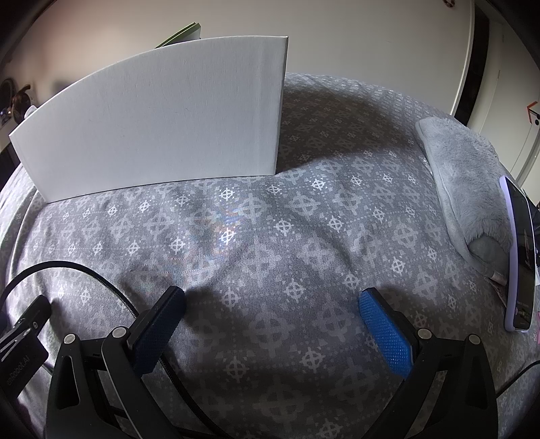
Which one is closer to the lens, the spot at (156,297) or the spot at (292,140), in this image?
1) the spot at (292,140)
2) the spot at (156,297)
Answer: 2
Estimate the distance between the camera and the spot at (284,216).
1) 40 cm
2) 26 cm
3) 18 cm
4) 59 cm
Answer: 3
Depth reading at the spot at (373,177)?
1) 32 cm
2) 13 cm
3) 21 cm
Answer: 3
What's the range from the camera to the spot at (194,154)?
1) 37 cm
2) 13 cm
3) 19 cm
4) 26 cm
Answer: 3
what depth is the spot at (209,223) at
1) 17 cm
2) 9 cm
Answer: 1
